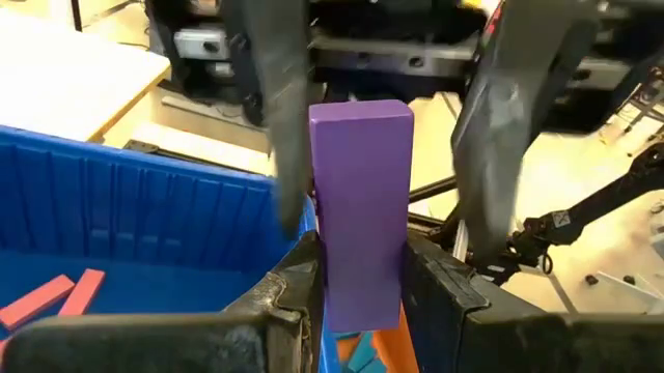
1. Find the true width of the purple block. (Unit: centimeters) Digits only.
2.4
